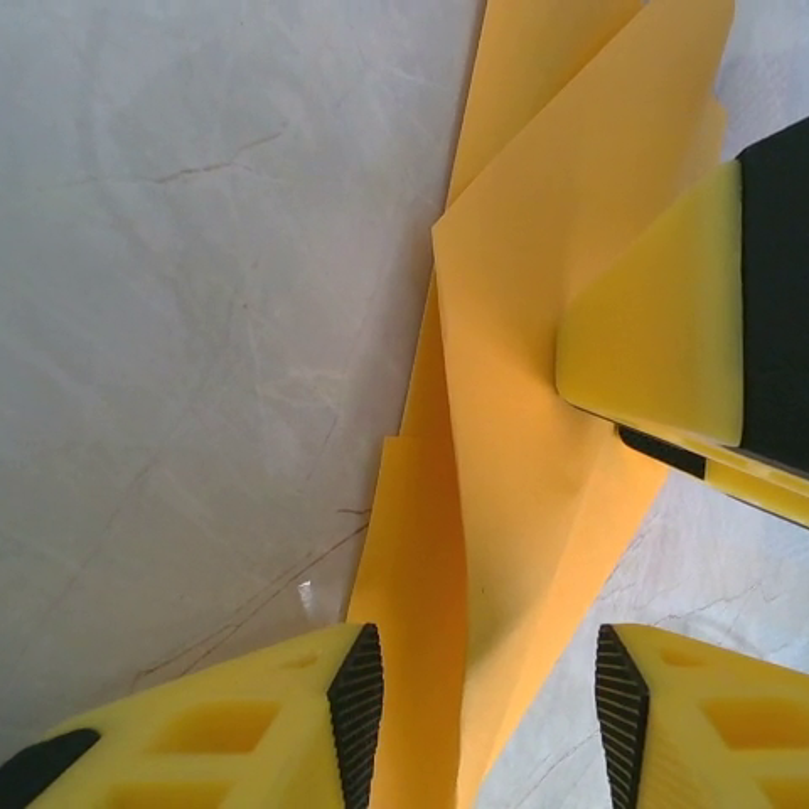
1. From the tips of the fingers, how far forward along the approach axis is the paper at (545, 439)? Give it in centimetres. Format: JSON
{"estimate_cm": 4.2}
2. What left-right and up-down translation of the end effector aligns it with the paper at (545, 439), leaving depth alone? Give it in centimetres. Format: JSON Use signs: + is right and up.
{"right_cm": 1.1, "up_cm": 1.2}
